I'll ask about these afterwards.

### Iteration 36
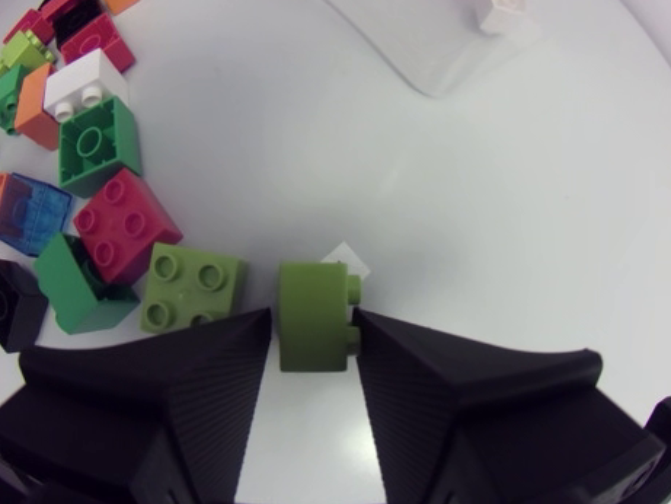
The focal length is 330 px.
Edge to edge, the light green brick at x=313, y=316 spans 19 mm.

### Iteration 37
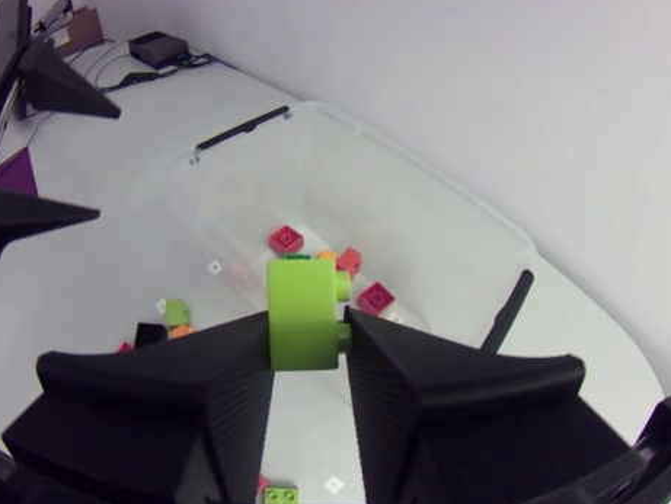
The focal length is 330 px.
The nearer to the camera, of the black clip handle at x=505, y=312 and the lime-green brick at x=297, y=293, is the lime-green brick.
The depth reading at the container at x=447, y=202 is 283 mm.
